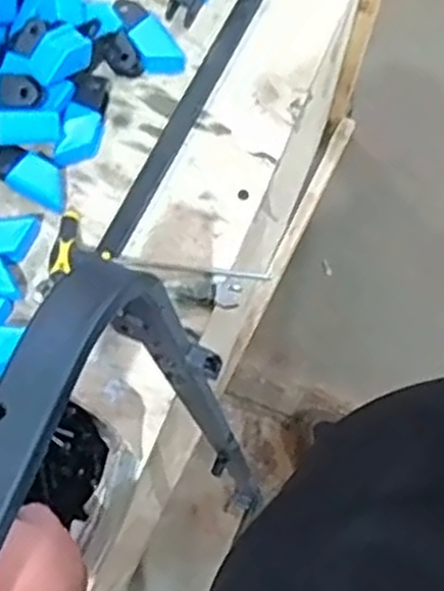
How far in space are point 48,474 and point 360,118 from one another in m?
1.186

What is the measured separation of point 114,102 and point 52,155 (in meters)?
0.083

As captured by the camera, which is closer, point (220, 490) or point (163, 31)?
point (163, 31)

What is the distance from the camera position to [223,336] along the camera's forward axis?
1.320 m

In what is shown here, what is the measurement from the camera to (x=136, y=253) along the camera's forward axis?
69.9 centimetres

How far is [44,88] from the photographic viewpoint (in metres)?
0.702

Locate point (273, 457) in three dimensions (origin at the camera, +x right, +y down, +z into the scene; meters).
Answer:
(0.090, 0.285, 1.350)

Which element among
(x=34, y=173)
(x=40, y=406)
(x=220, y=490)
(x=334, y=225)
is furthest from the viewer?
(x=334, y=225)

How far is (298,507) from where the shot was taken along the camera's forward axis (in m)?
0.375

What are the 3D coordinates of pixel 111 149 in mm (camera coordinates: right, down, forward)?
(-103, -135, 733)

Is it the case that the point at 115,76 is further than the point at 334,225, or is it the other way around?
the point at 334,225

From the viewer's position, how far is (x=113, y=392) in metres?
0.655

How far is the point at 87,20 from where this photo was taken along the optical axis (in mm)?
735

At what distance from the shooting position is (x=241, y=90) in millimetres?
746

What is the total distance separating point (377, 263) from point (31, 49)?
0.915m

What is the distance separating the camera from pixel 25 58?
2.306ft

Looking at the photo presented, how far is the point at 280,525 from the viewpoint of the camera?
37.6 centimetres

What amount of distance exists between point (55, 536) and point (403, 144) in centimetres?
123.9

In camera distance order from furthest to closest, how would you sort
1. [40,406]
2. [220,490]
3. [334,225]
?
[334,225] → [220,490] → [40,406]

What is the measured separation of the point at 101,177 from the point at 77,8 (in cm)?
15.8

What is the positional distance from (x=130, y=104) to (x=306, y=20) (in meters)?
0.188

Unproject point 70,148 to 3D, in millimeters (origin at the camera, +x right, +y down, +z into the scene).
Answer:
(-135, -130, 701)
